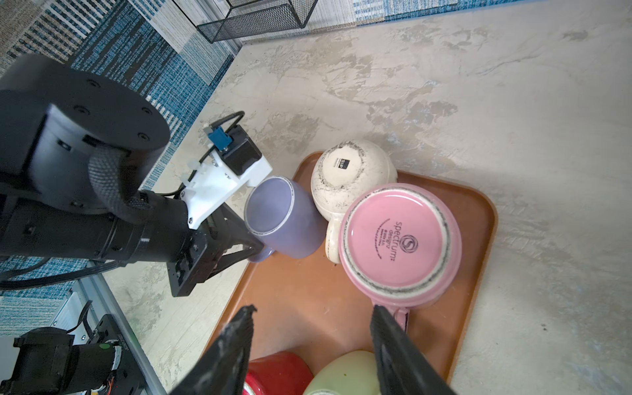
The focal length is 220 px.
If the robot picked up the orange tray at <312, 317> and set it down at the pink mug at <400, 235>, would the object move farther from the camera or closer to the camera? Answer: Closer.
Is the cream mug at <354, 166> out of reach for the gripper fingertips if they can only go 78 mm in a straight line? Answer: Yep.
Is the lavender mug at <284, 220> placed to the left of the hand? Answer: Yep.
